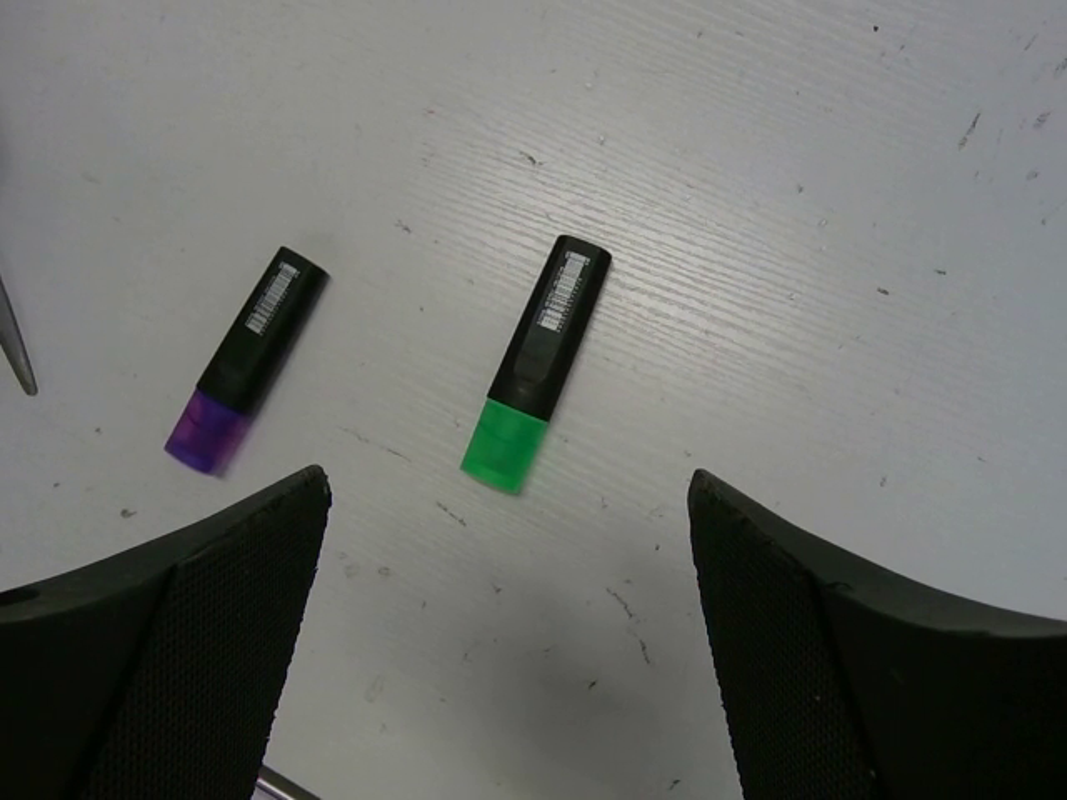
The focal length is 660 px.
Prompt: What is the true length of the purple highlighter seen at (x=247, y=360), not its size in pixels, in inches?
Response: 4 in.

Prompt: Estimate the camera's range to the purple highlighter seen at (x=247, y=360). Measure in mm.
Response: 280 mm.

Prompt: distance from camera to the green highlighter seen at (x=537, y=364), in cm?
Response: 26 cm.

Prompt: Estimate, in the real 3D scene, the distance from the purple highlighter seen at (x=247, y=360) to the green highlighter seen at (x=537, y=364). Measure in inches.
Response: 5 in.

